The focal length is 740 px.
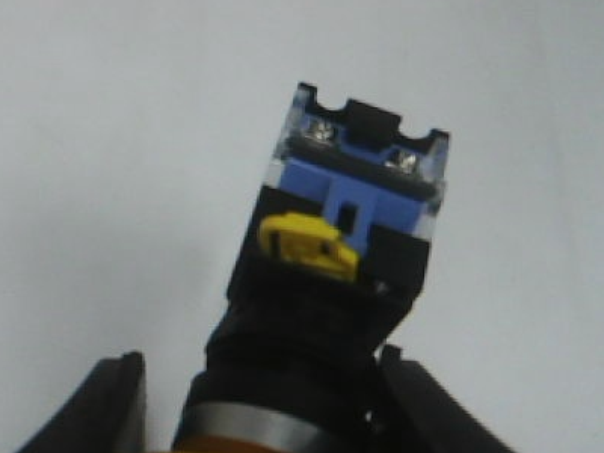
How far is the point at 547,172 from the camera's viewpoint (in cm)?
20.8

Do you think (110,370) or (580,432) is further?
(580,432)

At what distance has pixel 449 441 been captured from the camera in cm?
9.2

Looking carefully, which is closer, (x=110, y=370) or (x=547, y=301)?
(x=110, y=370)

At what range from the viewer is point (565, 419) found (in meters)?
0.18

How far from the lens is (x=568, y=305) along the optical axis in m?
0.19

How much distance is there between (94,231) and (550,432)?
4.69 inches

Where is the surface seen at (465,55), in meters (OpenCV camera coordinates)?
(0.048, -0.051, 0.224)

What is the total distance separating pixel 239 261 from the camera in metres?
0.12

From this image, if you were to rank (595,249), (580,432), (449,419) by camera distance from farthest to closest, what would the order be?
(595,249), (580,432), (449,419)

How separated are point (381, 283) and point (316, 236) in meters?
0.01

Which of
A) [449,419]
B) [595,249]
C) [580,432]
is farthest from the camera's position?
[595,249]

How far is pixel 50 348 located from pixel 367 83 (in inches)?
4.46

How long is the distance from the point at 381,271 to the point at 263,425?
1.17 inches

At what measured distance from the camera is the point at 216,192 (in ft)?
0.63

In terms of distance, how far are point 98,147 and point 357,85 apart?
0.07 m

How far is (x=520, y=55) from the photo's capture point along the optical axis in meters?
0.23

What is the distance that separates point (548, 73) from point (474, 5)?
0.103ft

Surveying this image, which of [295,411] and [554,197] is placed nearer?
[295,411]

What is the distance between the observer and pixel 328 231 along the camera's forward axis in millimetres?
111

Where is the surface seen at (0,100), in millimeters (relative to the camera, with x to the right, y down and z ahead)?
(-81, -34, 196)

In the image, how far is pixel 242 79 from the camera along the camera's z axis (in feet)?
0.69

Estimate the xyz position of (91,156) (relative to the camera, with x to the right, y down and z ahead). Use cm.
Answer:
(-5.5, -1.8, 19.2)
